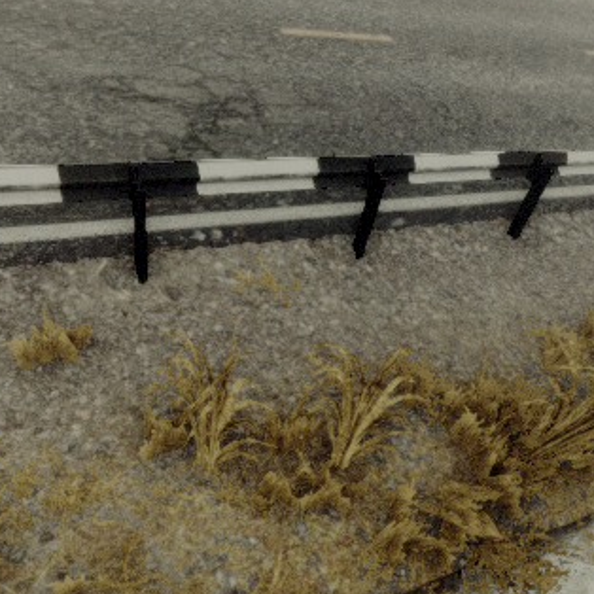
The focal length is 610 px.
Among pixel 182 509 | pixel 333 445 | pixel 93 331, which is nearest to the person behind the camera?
pixel 182 509

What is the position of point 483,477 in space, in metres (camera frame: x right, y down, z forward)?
(1.40, 1.36, 4.26)

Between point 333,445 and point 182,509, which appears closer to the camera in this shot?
point 182,509

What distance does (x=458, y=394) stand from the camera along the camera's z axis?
4580 millimetres

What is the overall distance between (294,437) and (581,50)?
10.2 meters

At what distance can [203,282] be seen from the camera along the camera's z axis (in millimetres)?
5338

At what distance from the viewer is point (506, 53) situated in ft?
32.9

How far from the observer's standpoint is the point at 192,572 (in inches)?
140

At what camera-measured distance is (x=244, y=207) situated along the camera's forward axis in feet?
19.6

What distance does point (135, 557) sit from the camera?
356 cm

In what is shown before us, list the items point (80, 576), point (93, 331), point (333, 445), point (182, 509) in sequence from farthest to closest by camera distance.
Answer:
point (93, 331), point (333, 445), point (182, 509), point (80, 576)

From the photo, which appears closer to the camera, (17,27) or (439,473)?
(439,473)

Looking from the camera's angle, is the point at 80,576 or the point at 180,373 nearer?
the point at 80,576

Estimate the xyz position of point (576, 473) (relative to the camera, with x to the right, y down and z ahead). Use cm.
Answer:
(210, 133, 421)

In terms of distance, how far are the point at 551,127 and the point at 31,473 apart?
25.6 ft

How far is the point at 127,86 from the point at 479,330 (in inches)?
176

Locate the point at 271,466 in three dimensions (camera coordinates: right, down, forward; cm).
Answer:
(-17, 120, 414)

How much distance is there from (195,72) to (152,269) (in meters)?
3.14

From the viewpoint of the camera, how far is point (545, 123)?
855cm

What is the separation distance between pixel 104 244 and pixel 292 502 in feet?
9.06

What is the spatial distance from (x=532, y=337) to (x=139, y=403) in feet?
11.8

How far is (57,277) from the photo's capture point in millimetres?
5063

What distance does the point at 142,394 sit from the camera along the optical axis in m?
4.42
